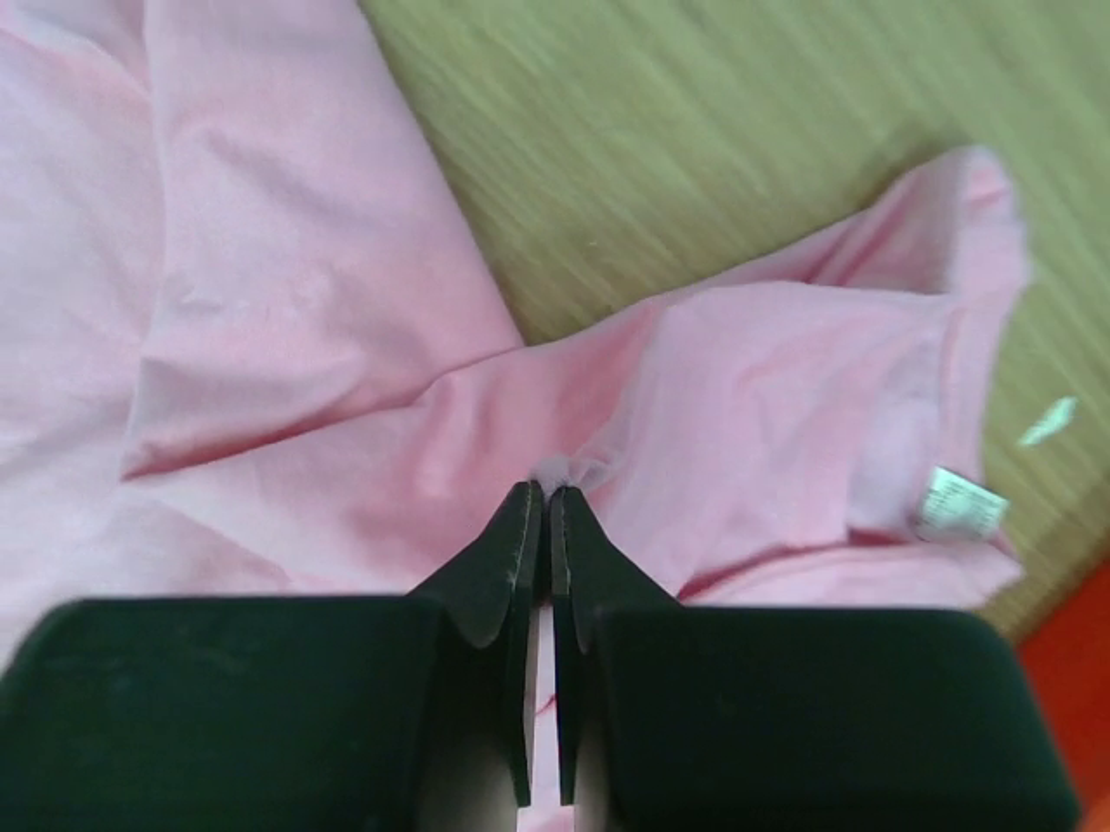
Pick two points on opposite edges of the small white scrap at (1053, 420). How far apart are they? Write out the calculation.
Physical span ≈ 2.9 cm
Edges: (1028, 446), (1076, 398)
Span in pixels = √((1076 − 1028)² + (446 − 398)²) = 68 px
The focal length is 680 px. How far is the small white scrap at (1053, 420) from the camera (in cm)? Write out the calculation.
Depth = focal length × physical span / span in pixels = 680 × 2.9 / 68 = 29.0 cm
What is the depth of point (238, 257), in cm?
19.5
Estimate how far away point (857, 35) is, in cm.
23.0
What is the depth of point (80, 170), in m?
0.20
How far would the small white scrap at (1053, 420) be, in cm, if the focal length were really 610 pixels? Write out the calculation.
Depth = focal length × physical span / span in pixels = 610 × 2.9 / 68 = 26.0 cm
